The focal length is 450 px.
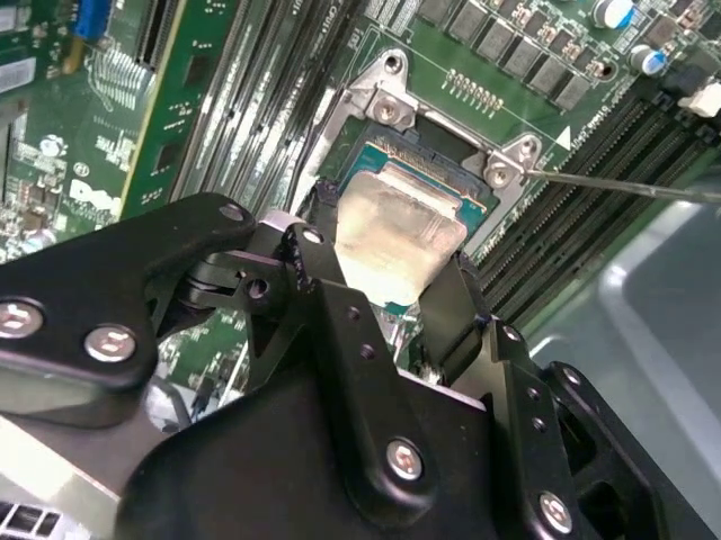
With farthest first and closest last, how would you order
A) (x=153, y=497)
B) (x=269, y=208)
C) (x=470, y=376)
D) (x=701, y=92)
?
(x=269, y=208)
(x=701, y=92)
(x=470, y=376)
(x=153, y=497)

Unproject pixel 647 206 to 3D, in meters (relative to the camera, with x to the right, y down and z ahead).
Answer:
(0.109, -0.023, 0.168)

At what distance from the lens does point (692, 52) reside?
0.13 meters

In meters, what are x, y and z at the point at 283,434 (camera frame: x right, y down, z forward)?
(-0.011, 0.024, 0.064)

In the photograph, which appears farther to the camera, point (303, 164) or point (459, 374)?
point (303, 164)

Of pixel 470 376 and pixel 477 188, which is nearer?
pixel 470 376

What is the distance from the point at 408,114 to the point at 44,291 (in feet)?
0.39

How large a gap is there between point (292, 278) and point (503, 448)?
0.181ft

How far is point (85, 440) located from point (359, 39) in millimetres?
129

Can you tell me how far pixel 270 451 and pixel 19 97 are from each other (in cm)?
12.7

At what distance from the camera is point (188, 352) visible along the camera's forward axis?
0.22 metres

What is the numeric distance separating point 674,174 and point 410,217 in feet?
0.33

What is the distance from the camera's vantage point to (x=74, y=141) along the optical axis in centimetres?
15.9

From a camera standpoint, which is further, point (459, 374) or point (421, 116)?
point (421, 116)

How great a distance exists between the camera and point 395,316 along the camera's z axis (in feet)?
0.59

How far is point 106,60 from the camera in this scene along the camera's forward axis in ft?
0.47

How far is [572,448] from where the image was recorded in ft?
0.33

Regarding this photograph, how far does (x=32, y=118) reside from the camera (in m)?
0.15

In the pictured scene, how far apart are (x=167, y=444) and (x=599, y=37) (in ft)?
0.52

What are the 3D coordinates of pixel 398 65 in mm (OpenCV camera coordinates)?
(13, -65, 143)

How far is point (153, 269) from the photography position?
77 mm

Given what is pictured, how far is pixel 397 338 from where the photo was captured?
209 millimetres

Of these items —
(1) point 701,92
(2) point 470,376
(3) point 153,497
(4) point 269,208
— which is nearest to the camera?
(3) point 153,497
